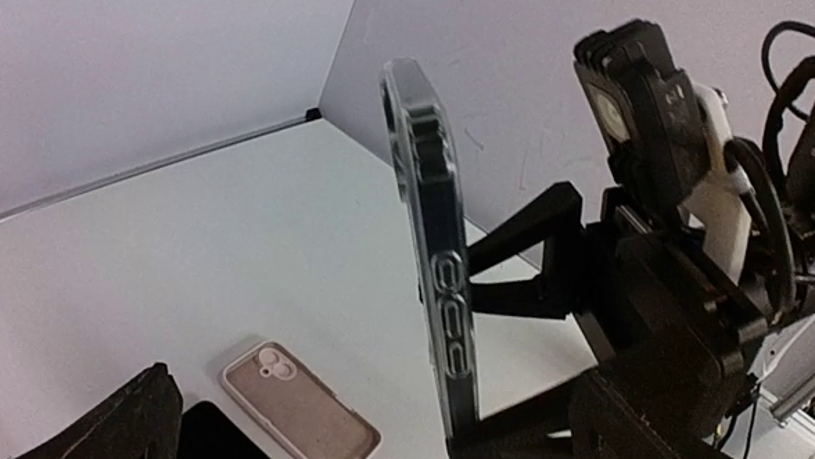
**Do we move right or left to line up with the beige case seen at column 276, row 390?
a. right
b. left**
b. left

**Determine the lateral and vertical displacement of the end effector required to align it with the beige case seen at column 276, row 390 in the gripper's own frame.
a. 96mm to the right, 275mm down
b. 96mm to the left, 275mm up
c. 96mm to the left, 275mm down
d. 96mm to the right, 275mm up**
c. 96mm to the left, 275mm down

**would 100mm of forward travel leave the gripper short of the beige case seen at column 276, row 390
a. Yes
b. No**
a. Yes

